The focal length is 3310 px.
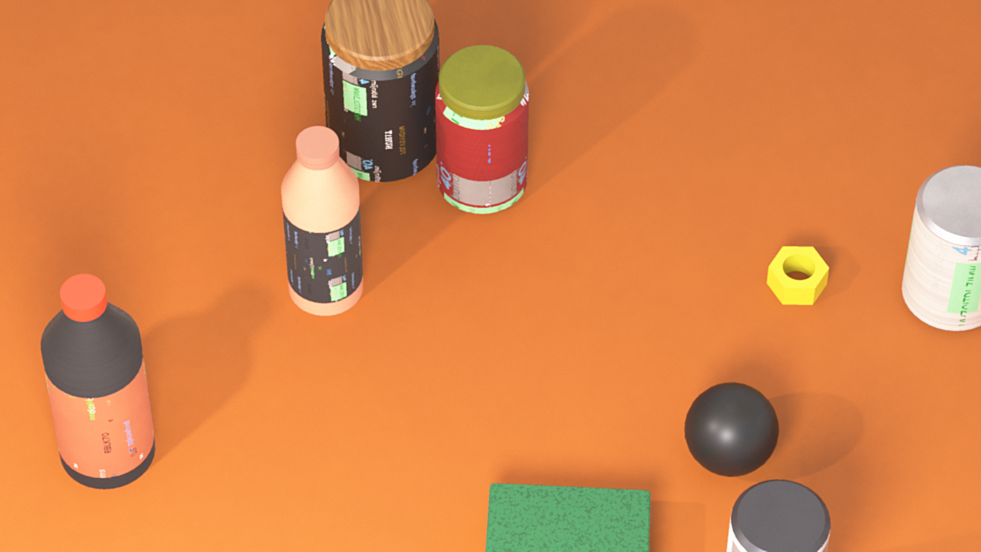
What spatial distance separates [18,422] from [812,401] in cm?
57.2

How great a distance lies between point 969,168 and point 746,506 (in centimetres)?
34.7

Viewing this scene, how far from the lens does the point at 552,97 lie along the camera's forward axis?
256.6 cm

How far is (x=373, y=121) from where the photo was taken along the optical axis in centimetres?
245.0

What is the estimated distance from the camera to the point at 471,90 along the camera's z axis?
2.41m

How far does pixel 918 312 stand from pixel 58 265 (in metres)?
0.64

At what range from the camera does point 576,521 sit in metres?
2.28

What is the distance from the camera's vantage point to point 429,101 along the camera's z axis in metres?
2.46

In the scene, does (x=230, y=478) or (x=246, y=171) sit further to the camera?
(x=246, y=171)

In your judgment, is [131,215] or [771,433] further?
[131,215]

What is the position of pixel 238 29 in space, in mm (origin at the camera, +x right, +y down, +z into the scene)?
(-198, -195, 2608)

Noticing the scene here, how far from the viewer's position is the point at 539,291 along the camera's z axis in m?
2.45

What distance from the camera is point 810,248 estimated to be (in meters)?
2.45

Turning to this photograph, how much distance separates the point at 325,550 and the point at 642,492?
0.738ft

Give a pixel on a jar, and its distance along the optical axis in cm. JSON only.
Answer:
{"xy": [381, 85], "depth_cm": 241.7}

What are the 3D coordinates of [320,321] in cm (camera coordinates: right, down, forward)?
(-12.5, 3.4, 243.4)

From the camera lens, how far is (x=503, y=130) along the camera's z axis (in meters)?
2.42

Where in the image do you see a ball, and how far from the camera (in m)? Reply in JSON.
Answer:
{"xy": [731, 429], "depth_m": 2.302}
